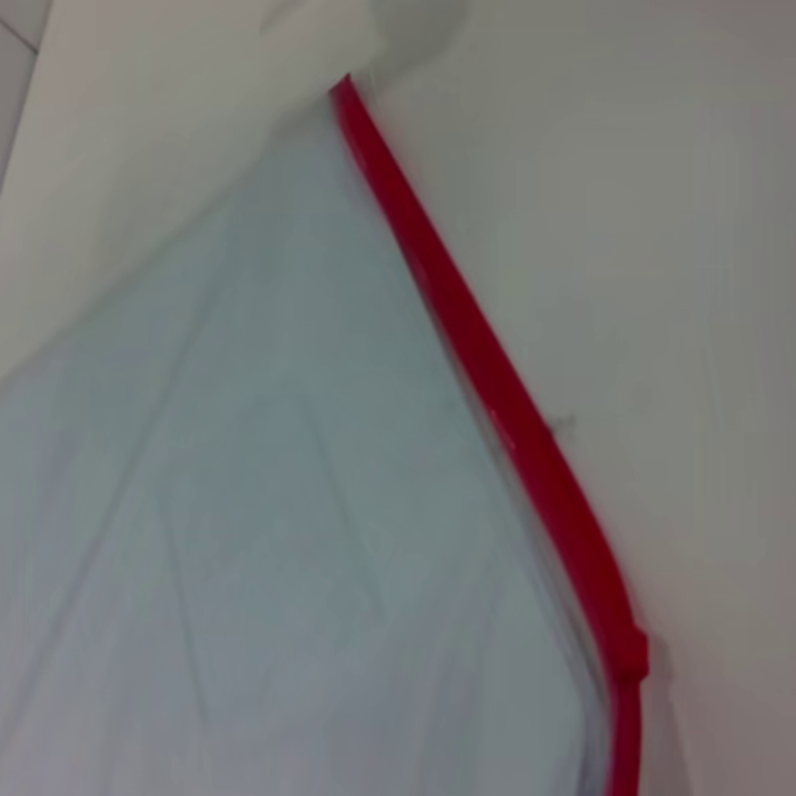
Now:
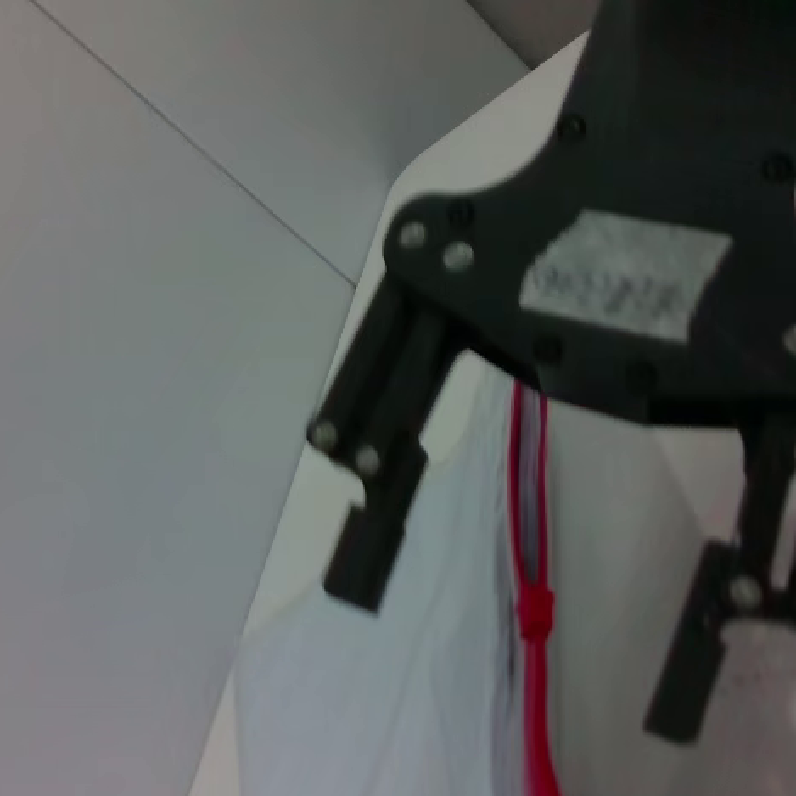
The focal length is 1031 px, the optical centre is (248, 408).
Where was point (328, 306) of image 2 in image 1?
[6, 72]
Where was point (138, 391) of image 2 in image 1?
out of view
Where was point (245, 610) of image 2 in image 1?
out of view
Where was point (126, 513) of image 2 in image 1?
out of view
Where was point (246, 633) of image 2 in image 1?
out of view
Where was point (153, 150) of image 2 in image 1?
out of view
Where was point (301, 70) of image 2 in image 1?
out of view
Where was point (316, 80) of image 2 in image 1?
out of view
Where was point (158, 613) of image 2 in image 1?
out of view
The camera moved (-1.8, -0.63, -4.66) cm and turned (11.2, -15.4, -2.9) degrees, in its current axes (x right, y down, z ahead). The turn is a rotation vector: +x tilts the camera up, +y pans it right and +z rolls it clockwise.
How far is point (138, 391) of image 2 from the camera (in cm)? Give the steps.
Match in image 1: out of view, so can't triangulate
Depth ≈ 60.0 cm
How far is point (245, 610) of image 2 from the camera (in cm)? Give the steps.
Match in image 1: out of view, so can't triangulate
Depth ≈ 61.9 cm
